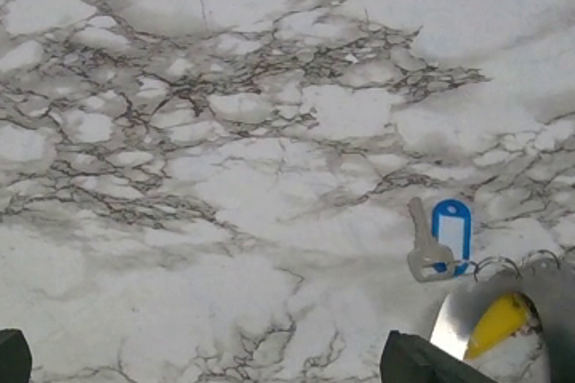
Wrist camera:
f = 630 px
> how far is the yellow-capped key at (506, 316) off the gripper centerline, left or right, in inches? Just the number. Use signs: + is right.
6.3
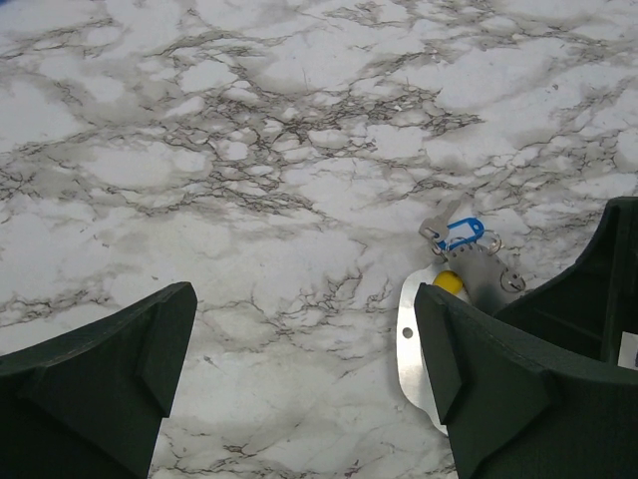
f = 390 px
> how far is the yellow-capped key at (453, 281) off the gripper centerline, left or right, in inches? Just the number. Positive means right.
4.7
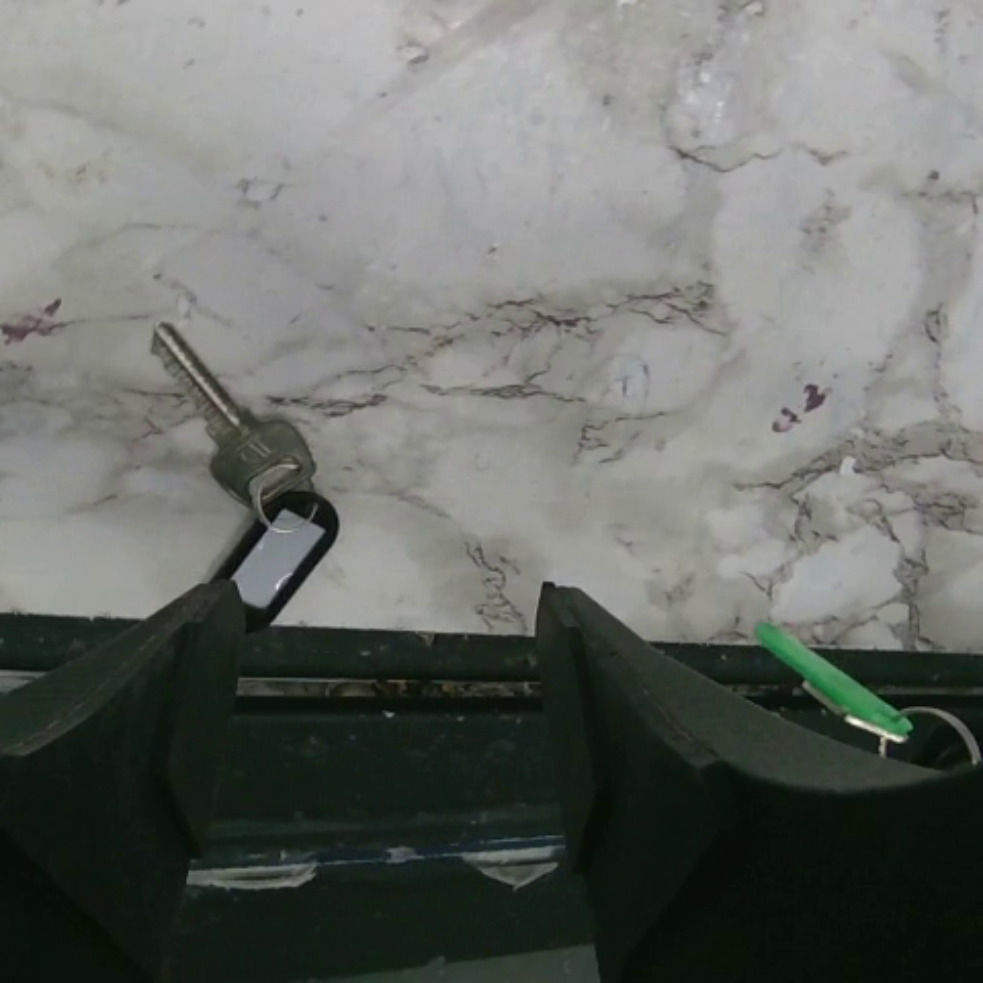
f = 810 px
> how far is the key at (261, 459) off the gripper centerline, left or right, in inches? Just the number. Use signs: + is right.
-1.4
